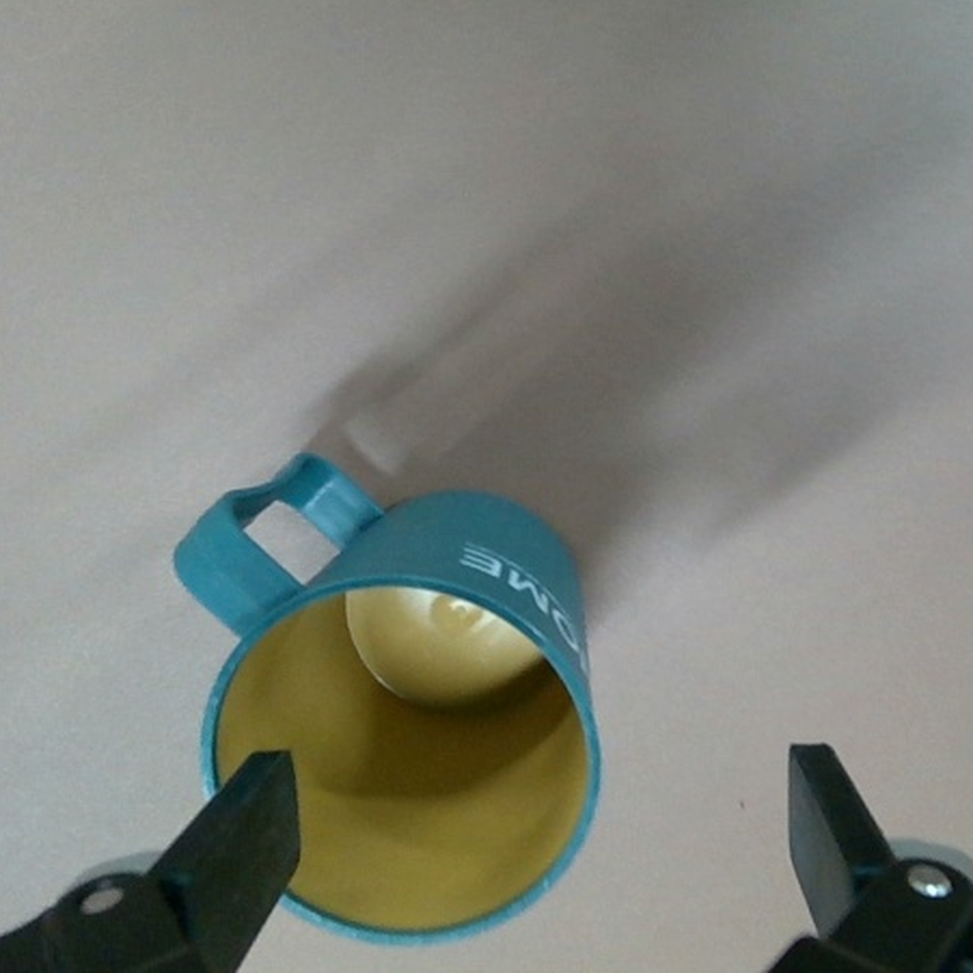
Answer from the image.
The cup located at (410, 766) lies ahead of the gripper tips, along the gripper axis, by 6.4 cm.
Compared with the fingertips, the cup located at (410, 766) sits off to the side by 4.0 cm left.
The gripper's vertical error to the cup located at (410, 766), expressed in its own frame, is 3.3 cm down.
